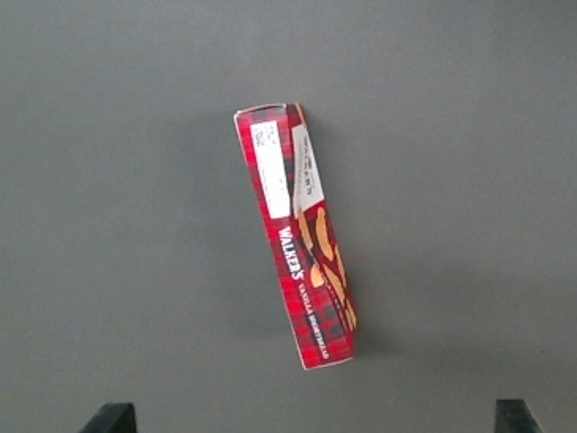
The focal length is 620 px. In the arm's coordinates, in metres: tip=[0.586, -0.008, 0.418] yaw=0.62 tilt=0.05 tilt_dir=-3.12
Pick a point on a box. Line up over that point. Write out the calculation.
Box: pixel (301, 234)
Spot straight below the gripper: (358, 202)
Error right in the picture ≈ -0.044 m
Error up in the picture ≈ -0.015 m
Picture right, in the arm's axes = (cos(yaw), sin(yaw)) = (cos(0.62), sin(0.62)) = (0.814, 0.581)
Picture up, in the arm's axes = (-sin(yaw), cos(yaw)) = (-0.581, 0.814)
Move = error right × picture right + error up × picture up = -0.044 × (0.814, 0.581) + (-0.015) × (-0.581, 0.814) = (-0.027, -0.038) m
Goal = tip + move = (0.586, -0.008) + (-0.027, -0.038) = (0.559, -0.046) m
Distance to move = √((-0.027)² + (-0.038)²) = 0.047 m
Lined up before moving (within 0.02 m)? 0.047 ≥ 0.02, so no
